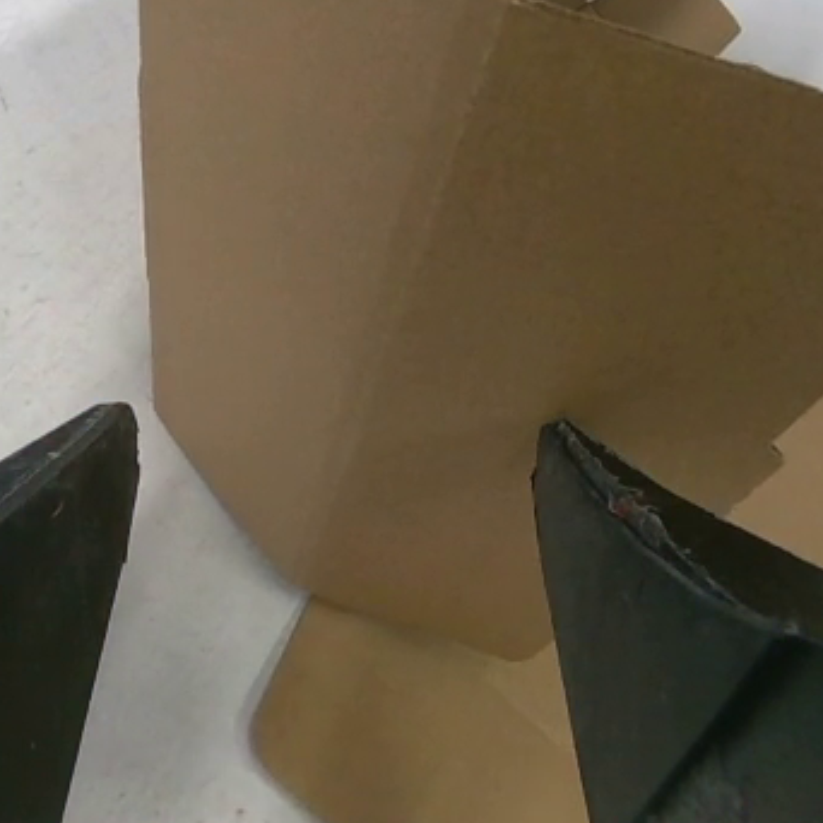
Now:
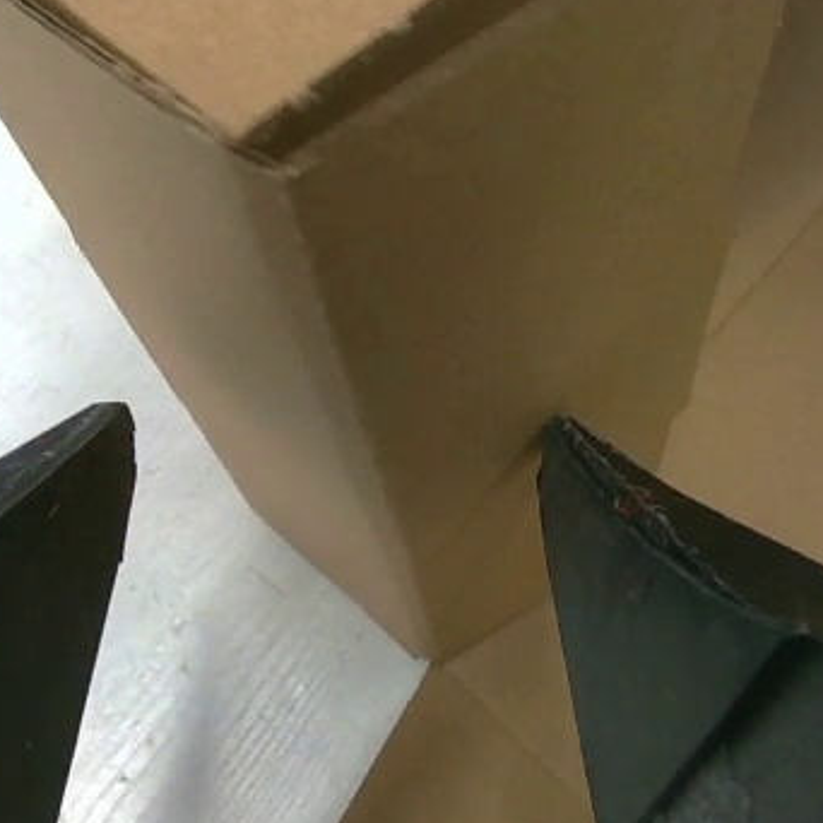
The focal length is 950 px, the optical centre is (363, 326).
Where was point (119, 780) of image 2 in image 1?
hidden
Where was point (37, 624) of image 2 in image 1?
on the gripper
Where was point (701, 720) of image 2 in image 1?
on the gripper
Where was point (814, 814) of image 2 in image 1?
on the gripper
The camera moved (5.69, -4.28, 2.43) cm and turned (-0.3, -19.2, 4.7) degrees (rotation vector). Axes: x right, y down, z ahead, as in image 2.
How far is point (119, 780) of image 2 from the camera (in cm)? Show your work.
Same point in image 1: hidden, so can't triangulate
Depth ≈ 21.5 cm
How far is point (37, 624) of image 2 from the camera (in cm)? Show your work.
Same point in image 1: it moves with the camera, so can't triangulate
Depth ≈ 10.8 cm
